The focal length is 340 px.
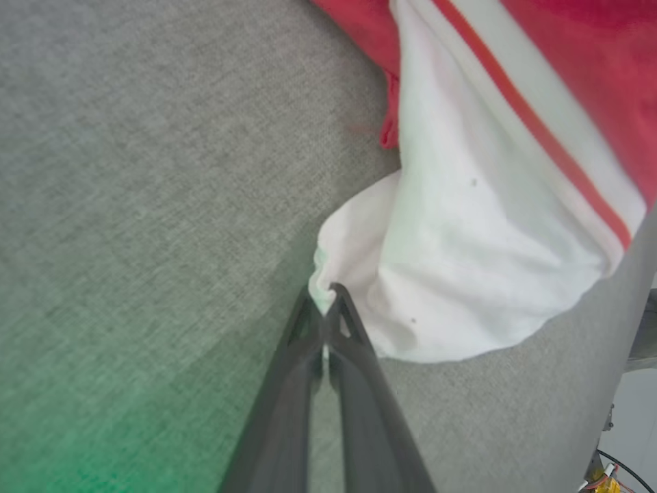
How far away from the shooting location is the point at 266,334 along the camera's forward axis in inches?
3.77

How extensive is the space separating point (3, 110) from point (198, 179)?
48 mm

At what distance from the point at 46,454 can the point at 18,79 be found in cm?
9.1

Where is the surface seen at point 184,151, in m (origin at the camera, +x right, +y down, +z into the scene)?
(-0.040, -0.026, 0.092)

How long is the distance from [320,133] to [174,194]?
0.161 feet

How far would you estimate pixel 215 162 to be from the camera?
9.5cm

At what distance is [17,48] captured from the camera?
0.080m

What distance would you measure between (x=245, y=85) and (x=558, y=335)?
0.169 metres

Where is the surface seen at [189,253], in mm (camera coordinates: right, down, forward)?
(-37, 2, 90)

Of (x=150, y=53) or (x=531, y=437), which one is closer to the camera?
(x=150, y=53)

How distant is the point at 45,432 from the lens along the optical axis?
7.4cm

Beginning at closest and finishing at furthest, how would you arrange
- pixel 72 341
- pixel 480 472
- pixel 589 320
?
pixel 72 341 → pixel 480 472 → pixel 589 320

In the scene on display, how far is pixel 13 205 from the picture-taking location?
76mm

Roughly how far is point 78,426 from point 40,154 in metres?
0.066

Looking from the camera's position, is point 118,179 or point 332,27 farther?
point 332,27

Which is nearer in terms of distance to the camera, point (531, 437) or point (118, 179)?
point (118, 179)

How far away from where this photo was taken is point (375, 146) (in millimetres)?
116

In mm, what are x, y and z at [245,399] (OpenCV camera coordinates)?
(-23, 42, 92)

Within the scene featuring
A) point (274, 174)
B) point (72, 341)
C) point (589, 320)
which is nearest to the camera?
point (72, 341)

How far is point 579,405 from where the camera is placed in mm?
162

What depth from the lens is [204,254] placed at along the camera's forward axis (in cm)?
9.1

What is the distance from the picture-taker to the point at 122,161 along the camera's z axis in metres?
0.086
